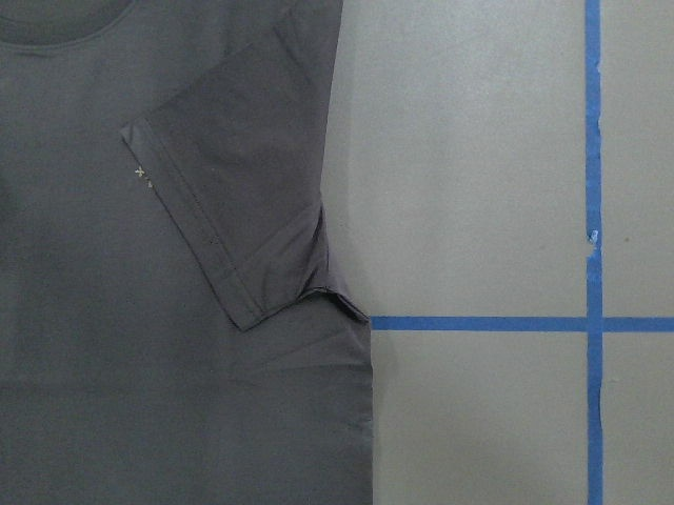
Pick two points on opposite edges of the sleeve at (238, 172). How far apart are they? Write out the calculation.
Physical span: about 19.8 cm
Endpoints: (229, 54), (252, 326)
Span in pixels = sqrt((252 - 229)^2 + (326 - 54)^2) = 273 px
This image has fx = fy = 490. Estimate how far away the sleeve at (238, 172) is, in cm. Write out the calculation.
Distance from the camera = focal length * physical span / span in pixels = 490 * 19.8 / 273 = 35.5 cm
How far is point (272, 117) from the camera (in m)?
0.347
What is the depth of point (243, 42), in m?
0.353
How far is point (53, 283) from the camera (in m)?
0.365
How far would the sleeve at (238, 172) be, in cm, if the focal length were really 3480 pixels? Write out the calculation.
Distance from the camera = focal length * physical span / span in pixels = 3480 * 19.8 / 273 = 252.4 cm
